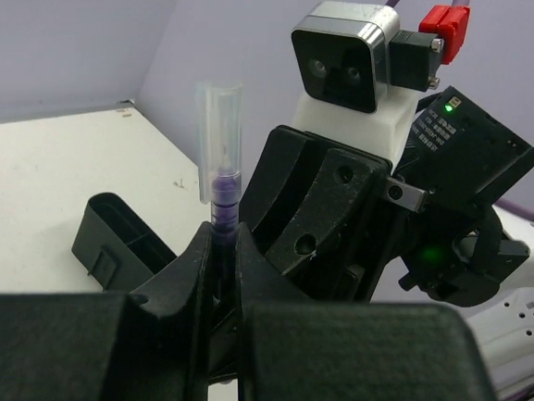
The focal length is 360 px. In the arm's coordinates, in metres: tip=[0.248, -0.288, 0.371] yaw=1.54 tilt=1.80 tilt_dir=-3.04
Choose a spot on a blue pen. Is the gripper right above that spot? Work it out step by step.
Blue pen: pixel (226, 166)
Spot straight below the gripper: below the picture
Gap right in the picture ≈ -0.019 m
Gap up in the picture ≈ -0.011 m, ignoring height (the point only appears above the landing spot because of the viewpoint)
Picture right, in the arm's axes = (cos(yaw), sin(yaw)) = (cos(1.54), sin(1.54)) = (0.031, 1.000)
Picture up, in the arm's axes = (-sin(yaw), cos(yaw)) = (-1.000, 0.031)
Move = gap right · picture right + gap up · picture up = -0.019 · (0.031, 1.000) + (-0.011) · (-1.000, 0.031) = (0.010, -0.019) m
Goal = tip + move = (0.248, -0.288) + (0.010, -0.019) = (0.258, -0.307) m
Length of the move = √(0.010² + (-0.019)²) = 0.021 m
Lined up (within 0.02 m)? 0.021 ≥ 0.02, so no
